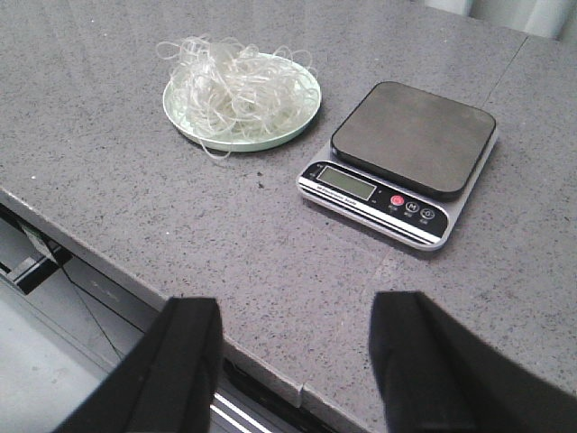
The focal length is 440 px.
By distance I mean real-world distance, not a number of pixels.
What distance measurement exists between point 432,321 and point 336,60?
566 mm

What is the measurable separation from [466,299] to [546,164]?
0.690 ft

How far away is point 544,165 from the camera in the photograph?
47.6 cm

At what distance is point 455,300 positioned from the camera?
1.194 feet

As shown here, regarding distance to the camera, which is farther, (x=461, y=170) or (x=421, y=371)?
(x=461, y=170)

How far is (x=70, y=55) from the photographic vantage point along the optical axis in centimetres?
61.1

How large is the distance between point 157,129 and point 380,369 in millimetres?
456

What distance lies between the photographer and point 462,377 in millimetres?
82

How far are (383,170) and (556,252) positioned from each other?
168 mm

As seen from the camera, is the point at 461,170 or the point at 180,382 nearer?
the point at 180,382

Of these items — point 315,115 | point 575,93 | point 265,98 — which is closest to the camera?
point 265,98

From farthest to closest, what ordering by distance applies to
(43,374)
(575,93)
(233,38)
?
(43,374) → (233,38) → (575,93)

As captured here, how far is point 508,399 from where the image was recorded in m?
0.07

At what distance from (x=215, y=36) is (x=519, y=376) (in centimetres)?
65.8

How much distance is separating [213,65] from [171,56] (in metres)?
0.19

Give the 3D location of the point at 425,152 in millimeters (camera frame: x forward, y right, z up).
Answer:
(432, 136, 52)

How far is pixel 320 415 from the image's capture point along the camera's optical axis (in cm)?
31.8

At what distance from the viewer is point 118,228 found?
40.9cm

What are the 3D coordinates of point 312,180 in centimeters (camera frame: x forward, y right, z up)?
(42.5, 2.6, 2.4)

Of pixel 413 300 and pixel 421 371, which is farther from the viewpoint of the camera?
pixel 413 300

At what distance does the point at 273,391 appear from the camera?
335 millimetres

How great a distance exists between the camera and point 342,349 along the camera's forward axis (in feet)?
1.10

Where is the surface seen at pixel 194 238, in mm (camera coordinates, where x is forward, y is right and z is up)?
(403, -83, -30)
